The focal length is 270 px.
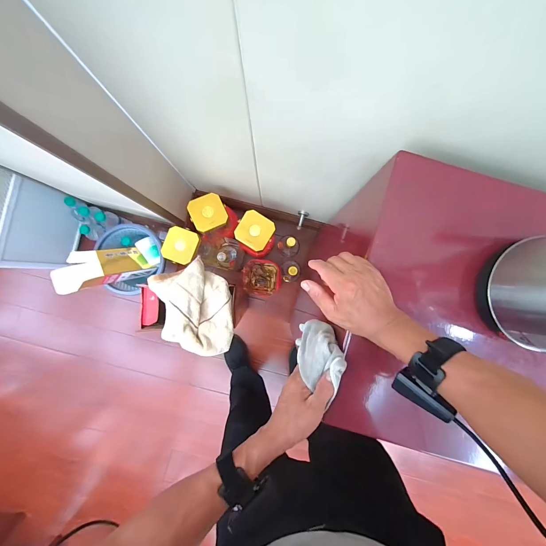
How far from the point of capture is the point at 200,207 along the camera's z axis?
903 mm

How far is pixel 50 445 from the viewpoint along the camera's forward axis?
1.508 meters

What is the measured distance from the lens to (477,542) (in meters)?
1.220

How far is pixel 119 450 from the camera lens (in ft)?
5.459

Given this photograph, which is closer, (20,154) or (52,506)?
(20,154)

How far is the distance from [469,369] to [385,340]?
0.285 ft

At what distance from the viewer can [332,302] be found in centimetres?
36.3

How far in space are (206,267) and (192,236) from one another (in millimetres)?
250

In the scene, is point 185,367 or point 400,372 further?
point 185,367

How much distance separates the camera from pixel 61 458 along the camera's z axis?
1501 mm

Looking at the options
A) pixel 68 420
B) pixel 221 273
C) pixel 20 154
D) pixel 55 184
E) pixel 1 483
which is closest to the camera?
pixel 20 154

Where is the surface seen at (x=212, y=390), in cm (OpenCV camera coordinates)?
(-49.0, 95.4, 214.9)

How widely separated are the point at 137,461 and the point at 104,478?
0.185 metres

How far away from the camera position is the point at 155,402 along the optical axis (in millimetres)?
1895

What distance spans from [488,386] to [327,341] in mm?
184

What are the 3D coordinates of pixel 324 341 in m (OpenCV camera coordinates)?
(0.075, 0.099, 0.387)

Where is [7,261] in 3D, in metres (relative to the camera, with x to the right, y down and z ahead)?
(-0.852, -0.036, 0.852)

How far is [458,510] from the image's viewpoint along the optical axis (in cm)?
129.8

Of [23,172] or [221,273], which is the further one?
[221,273]

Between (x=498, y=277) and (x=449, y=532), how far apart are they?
1696mm

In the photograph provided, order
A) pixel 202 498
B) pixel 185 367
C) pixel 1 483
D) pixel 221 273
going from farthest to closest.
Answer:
pixel 185 367 > pixel 1 483 > pixel 221 273 > pixel 202 498

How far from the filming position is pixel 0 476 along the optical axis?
52.08 inches

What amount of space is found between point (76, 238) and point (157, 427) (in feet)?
4.685
